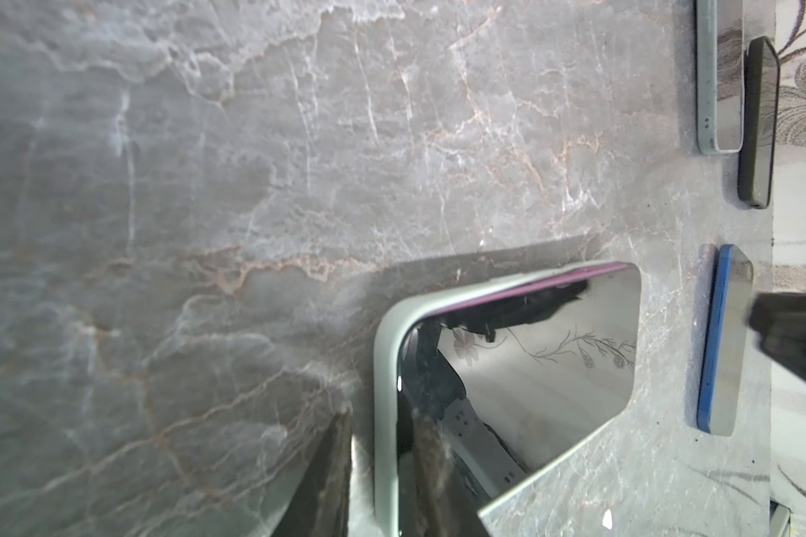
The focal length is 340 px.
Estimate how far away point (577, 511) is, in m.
0.171
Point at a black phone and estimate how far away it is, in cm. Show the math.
Pixel: (757, 151)
Opposite edges: (753, 207), (765, 37)
Span in pixels = √((765 - 753)² + (207 - 37)²) = 170 px
True span ≈ 15.7 cm
Distance = focal length · true span / span in pixels = 340 · 15.7 / 170 = 31.4 cm
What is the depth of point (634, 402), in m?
0.205
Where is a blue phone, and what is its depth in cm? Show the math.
Pixel: (734, 266)
Opposite edges: (713, 434), (737, 248)
Span in pixels = √((737 - 713)² + (434 - 248)²) = 188 px
True span ≈ 14.7 cm
Distance = focal length · true span / span in pixels = 340 · 14.7 / 188 = 26.6 cm
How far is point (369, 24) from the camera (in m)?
0.102
